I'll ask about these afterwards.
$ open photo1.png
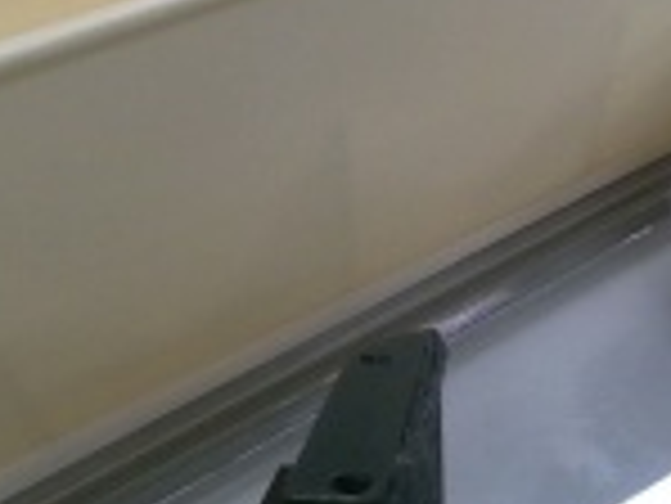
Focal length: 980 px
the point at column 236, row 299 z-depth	16.6 centimeters
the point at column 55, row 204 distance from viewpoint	13.3 centimeters
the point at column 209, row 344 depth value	17.0 centimeters
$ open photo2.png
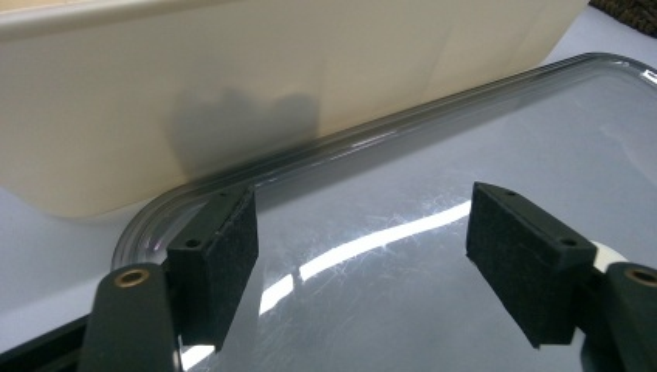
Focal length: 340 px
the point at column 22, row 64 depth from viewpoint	7.4 centimeters
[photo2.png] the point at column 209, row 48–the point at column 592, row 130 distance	19.0 centimeters
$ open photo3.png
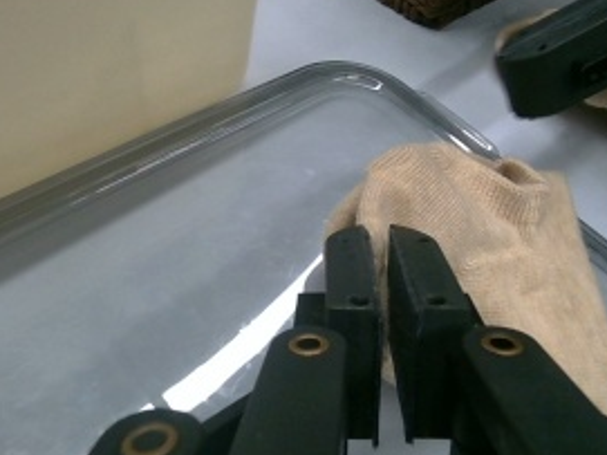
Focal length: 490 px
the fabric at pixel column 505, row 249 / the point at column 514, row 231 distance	0.8 centimeters
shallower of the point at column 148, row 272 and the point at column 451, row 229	The point at column 451, row 229
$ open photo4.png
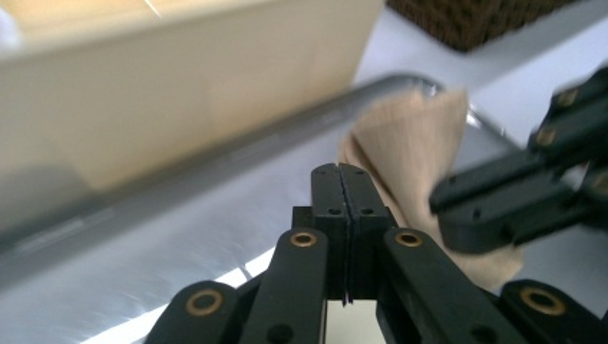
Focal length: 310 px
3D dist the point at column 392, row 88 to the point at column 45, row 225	20.1 centimeters
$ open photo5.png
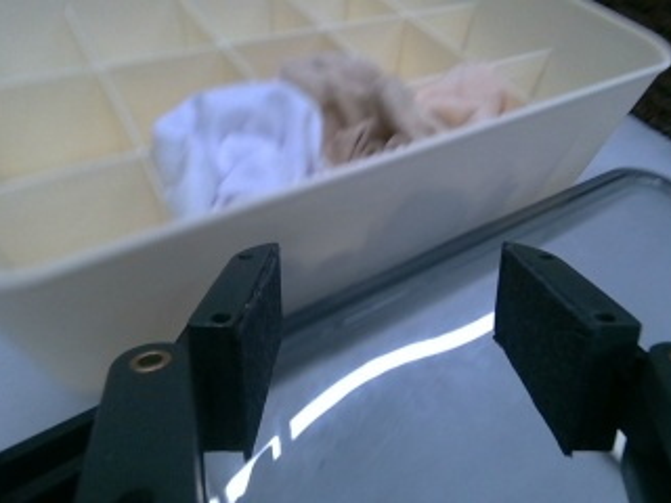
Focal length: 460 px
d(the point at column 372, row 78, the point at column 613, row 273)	14.8 centimeters
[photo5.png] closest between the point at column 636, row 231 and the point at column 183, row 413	The point at column 183, row 413
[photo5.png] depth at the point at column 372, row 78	18.9 centimeters
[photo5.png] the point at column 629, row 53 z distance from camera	22.2 centimeters
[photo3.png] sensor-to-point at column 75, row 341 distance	12.6 centimeters
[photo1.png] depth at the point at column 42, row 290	14.2 centimeters
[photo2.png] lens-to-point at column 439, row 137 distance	16.4 centimeters
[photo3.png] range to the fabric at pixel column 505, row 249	12.4 centimeters
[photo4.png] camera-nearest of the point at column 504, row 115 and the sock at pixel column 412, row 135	The sock at pixel column 412, row 135
